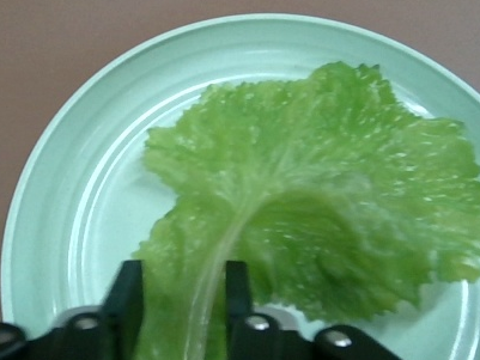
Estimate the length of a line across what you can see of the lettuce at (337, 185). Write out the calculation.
Real span ≈ 12.9 cm
Endpoints: (146, 270), (463, 130)
Span in the image = √((463 - 146)² + (270 - 130)²) = 347 px
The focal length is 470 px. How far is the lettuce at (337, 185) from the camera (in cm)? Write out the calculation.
Depth = focal length · real span / span in the image = 470 · 12.9 / 347 = 17.5 cm
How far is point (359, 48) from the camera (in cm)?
21.1
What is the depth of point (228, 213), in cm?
16.6
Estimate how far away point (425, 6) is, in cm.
25.7
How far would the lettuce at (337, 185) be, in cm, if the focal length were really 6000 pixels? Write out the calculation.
Depth = focal length · real span / span in the image = 6000 · 12.9 / 347 = 223.1 cm
